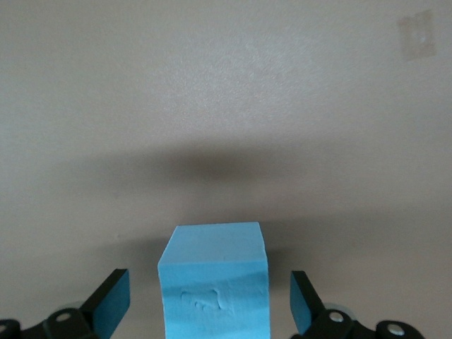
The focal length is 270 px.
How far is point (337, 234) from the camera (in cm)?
20.3
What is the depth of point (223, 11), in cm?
17.6
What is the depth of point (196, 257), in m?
0.15
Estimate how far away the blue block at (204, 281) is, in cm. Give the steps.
Actual size ~ 5.7 cm
Opposite edges: (161, 283), (268, 280)
Apparent size = sqrt((268 - 161)**2 + (283 - 280)**2) = 107 px
Depth = focal length * actual size / apparent size = 270 * 5.7 / 107 = 14.4 cm
